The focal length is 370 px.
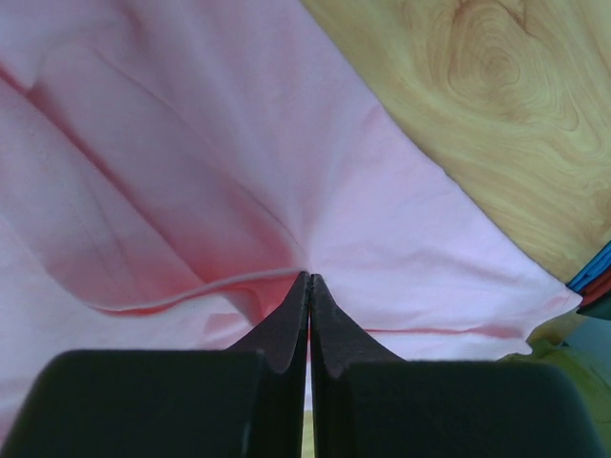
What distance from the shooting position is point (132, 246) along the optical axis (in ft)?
0.469

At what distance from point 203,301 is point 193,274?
17mm

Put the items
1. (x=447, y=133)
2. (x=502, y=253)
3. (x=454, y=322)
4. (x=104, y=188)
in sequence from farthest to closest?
(x=454, y=322) > (x=502, y=253) > (x=447, y=133) > (x=104, y=188)

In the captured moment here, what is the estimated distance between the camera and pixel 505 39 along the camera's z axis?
168mm

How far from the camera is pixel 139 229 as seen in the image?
0.140m

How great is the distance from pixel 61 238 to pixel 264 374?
0.124m

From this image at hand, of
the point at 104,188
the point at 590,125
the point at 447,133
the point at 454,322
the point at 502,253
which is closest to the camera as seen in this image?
the point at 104,188

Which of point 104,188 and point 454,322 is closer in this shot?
point 104,188

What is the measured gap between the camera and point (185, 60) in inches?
4.41

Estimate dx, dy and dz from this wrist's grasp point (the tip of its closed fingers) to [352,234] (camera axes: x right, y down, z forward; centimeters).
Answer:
(2.3, -1.9, 5.0)

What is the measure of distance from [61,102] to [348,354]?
0.105 m

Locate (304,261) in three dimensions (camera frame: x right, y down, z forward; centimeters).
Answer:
(-0.4, 1.5, 19.0)

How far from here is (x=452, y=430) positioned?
29 mm

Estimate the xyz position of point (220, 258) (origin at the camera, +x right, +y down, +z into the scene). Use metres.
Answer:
(-0.041, 0.012, 0.165)

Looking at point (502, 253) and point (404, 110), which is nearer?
point (404, 110)

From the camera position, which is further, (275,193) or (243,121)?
(275,193)

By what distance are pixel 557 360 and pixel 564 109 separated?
47.0 centimetres

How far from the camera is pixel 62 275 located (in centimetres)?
13.6

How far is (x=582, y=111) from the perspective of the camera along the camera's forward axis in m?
0.233

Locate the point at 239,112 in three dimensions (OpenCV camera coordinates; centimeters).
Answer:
(-2.6, -4.2, 13.1)

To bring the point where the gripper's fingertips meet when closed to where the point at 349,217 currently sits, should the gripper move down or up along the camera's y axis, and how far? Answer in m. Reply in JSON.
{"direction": "up", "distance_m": 0.028}

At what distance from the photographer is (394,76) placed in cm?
15.3

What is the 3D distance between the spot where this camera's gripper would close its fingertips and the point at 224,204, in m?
0.046

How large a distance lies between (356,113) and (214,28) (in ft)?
0.213

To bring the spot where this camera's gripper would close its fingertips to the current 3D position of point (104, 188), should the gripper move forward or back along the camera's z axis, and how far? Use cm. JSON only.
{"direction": "back", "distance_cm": 2.4}

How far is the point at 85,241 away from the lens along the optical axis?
13.2cm
